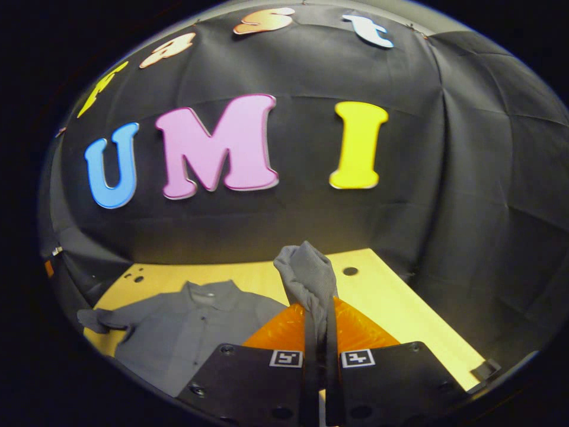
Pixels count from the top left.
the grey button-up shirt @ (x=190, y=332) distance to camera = 34 centimeters
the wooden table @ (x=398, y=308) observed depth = 34 centimeters
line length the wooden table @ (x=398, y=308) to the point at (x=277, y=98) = 68 centimeters
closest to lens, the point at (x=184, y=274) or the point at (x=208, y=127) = The point at (x=208, y=127)
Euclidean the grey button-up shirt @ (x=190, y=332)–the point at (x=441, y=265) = 83 centimeters
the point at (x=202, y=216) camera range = 57 centimeters
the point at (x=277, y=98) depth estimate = 42 centimeters
